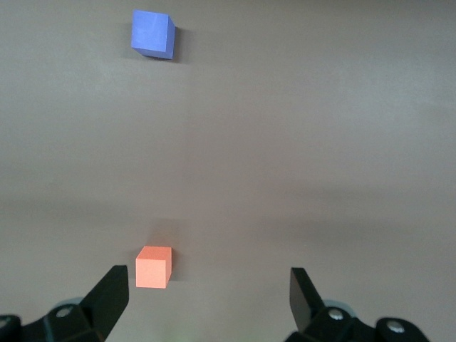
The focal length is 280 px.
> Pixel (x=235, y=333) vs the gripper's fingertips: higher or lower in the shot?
Pixel (x=235, y=333) is lower in the shot.
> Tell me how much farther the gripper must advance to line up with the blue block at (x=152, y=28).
Approximately 33.4 cm.
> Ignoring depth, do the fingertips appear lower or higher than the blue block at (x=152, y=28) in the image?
In the image, the fingertips appear lower than the blue block at (x=152, y=28).
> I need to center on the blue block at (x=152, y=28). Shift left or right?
For the blue block at (x=152, y=28), it's left.
